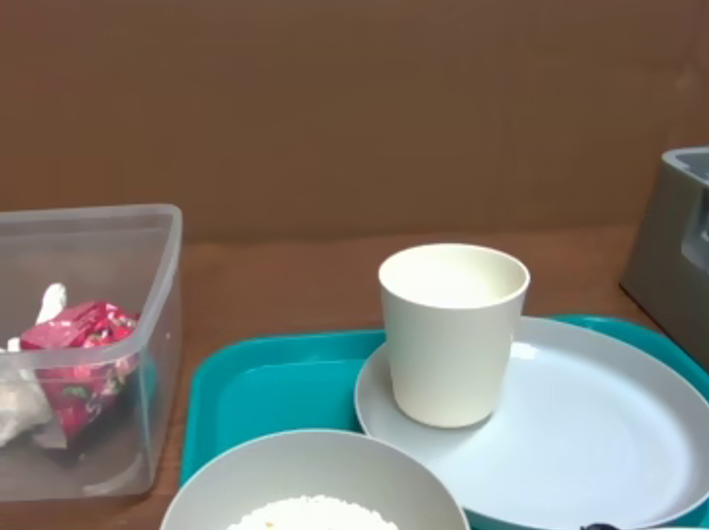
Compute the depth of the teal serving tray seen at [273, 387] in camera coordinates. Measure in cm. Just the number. 40.6
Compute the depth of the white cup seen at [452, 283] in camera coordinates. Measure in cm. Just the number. 36.1
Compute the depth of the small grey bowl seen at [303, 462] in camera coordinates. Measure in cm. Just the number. 30.0
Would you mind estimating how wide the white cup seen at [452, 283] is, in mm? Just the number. 63
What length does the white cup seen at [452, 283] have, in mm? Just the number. 102
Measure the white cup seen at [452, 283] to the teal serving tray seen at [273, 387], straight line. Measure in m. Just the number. 0.127
